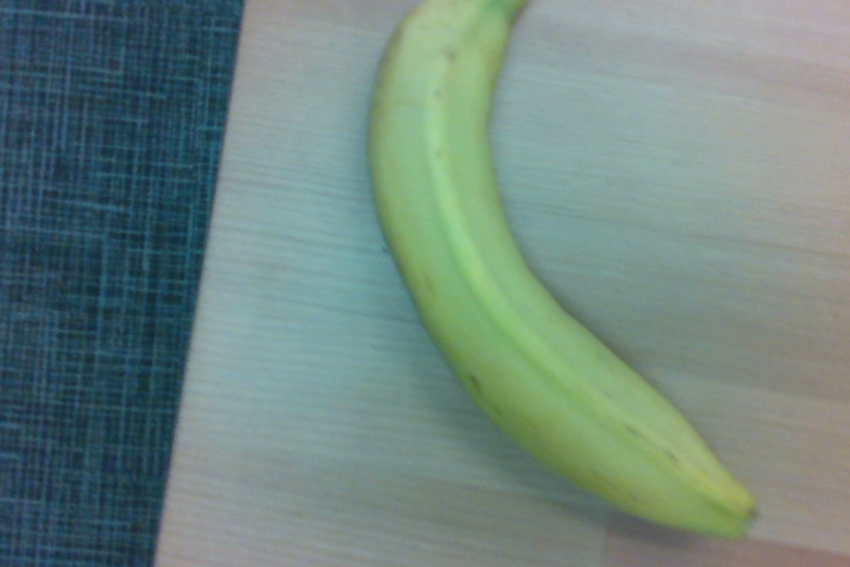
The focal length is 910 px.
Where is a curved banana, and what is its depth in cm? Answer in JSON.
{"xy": [505, 306], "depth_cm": 24.6}
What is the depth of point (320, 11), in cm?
28.8
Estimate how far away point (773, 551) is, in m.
0.271
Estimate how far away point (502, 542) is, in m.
0.271
